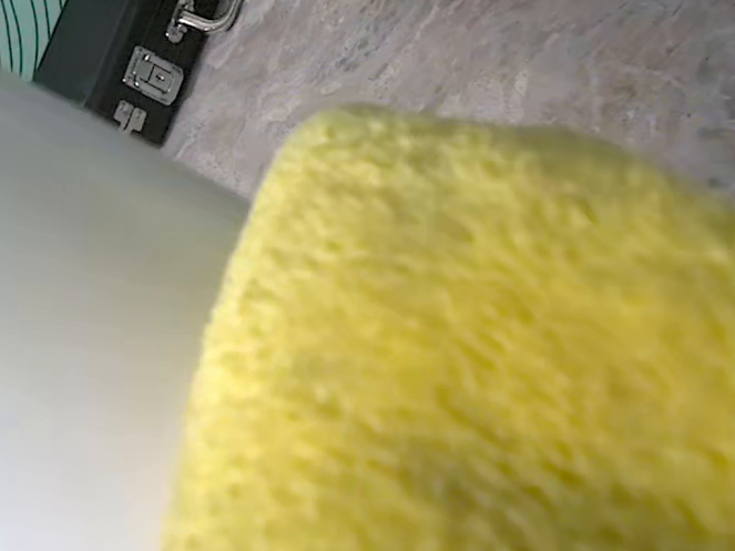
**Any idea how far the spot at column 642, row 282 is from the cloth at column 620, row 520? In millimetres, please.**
15 mm

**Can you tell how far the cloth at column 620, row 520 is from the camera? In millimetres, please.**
53 mm

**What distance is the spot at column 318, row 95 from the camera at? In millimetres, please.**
438 mm

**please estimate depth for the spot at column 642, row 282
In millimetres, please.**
54 mm

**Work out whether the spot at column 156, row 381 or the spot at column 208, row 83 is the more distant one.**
the spot at column 208, row 83

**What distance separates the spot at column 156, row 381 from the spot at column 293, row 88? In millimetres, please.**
405 mm

